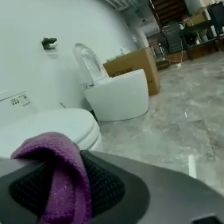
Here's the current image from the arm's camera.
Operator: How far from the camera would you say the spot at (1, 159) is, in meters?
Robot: It's 0.173 meters away.
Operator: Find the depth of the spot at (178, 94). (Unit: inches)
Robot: That's 59.3 inches.
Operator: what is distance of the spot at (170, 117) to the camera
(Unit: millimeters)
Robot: Somewhere near 1099 millimeters.
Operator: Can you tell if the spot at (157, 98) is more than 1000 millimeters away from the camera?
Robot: yes
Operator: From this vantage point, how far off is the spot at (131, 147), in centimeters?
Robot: 89.7 centimeters, roughly.
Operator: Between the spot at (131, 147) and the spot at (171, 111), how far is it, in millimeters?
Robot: Roughly 568 millimeters in a straight line.
